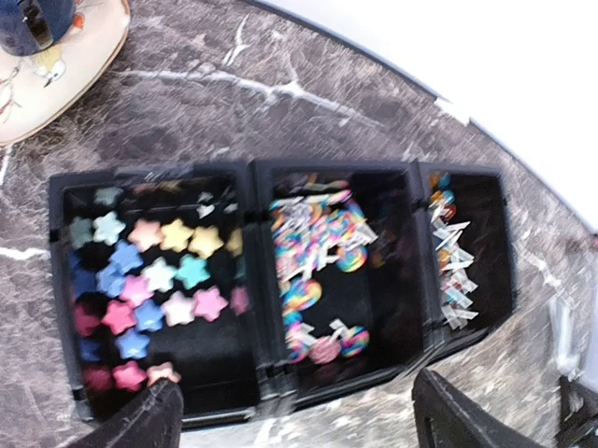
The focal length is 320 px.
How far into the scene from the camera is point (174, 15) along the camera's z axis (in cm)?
25.9

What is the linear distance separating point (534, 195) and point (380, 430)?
0.409 metres

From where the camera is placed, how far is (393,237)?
9.46 inches

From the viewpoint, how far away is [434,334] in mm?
208

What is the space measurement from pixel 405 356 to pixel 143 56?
34.5 cm

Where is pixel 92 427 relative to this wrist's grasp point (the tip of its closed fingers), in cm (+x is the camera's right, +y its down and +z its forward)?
(-11.8, 6.4, 4.4)

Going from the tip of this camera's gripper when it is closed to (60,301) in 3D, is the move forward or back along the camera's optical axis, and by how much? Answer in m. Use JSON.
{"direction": "forward", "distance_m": 0.046}

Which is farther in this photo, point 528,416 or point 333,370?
point 528,416

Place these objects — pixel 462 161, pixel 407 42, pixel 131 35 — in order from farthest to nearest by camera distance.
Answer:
pixel 462 161 → pixel 407 42 → pixel 131 35

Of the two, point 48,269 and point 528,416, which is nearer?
point 48,269

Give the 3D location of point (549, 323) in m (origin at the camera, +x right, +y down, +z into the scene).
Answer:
(0.419, 0.159, 0.386)

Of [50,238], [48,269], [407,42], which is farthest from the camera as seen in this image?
[407,42]

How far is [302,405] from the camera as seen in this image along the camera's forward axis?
0.706 ft

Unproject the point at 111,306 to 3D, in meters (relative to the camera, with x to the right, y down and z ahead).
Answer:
(-0.129, 0.058, 0.201)

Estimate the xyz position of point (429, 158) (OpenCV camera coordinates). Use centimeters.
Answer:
(15.4, -7.5, 33.1)

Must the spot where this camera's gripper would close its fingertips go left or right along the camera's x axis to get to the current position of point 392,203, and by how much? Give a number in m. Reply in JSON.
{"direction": "right", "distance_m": 0.075}

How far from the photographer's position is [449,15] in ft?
0.830

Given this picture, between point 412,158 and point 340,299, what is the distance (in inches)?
6.67

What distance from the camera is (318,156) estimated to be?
28.6cm

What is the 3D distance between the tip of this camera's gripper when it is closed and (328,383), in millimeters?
144

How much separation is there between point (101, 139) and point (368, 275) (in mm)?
257

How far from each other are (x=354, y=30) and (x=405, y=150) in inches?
6.02

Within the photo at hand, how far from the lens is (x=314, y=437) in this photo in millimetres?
249

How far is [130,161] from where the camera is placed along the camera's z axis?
23.3 centimetres

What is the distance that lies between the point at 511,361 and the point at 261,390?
0.376 m

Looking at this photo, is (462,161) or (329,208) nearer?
(329,208)

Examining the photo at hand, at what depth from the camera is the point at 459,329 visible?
282 millimetres
